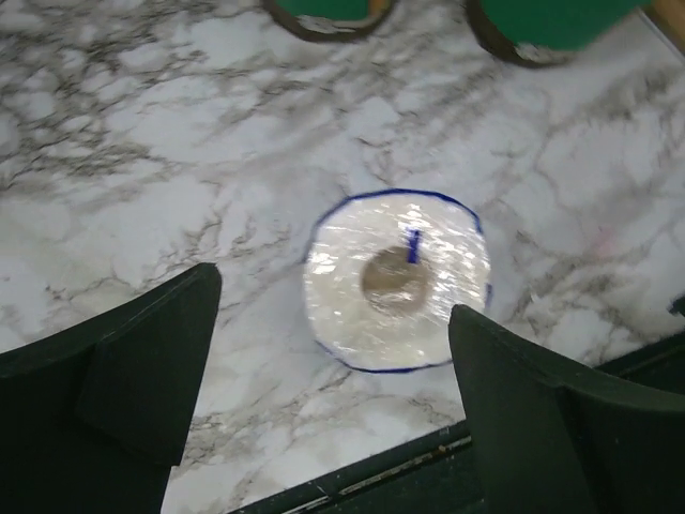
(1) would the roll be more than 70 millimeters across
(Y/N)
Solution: Y
